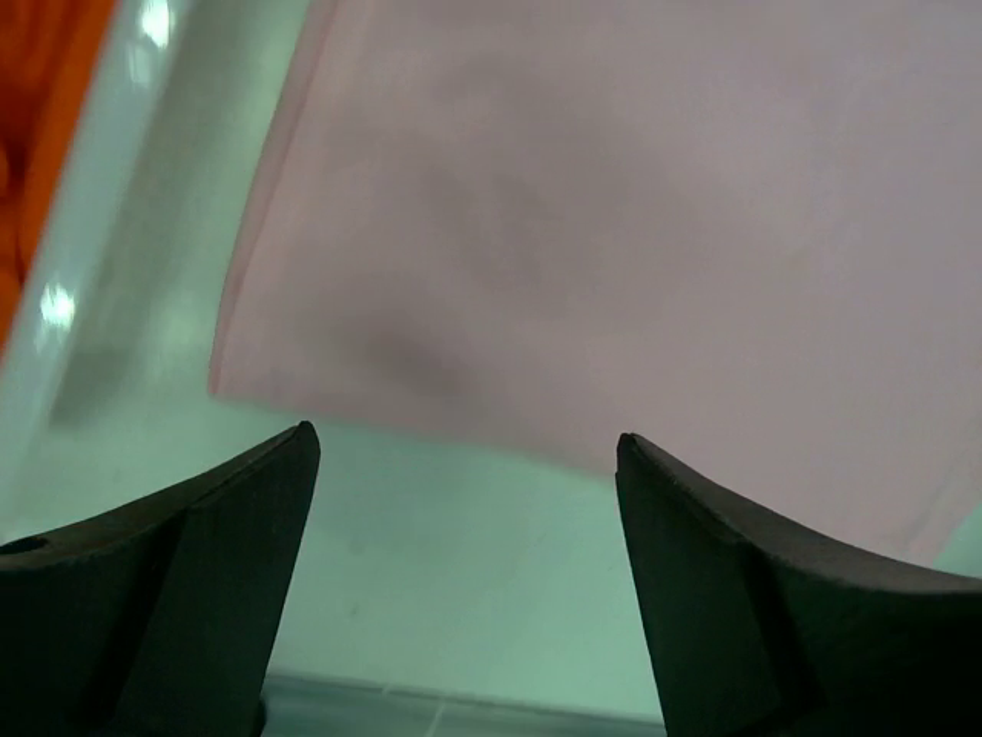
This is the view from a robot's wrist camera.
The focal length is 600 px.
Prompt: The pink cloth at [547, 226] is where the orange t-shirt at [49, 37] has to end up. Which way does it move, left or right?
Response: right

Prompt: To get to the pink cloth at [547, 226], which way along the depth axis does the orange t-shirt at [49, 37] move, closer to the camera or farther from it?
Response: farther

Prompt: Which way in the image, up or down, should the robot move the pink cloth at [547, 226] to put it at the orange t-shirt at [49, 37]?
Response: up

